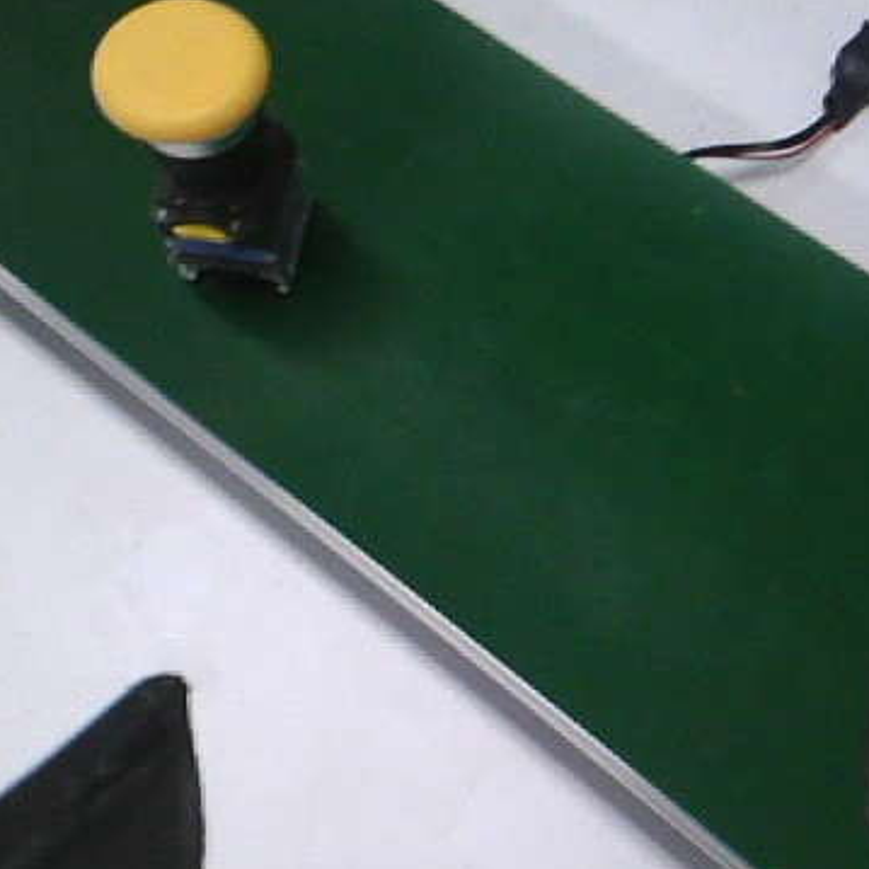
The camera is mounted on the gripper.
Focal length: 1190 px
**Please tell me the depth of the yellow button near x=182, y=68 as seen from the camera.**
Approx. 23.5 centimeters

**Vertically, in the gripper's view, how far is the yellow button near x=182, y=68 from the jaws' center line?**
5.5 centimeters up

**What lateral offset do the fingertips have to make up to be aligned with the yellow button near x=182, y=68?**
7.2 centimeters left

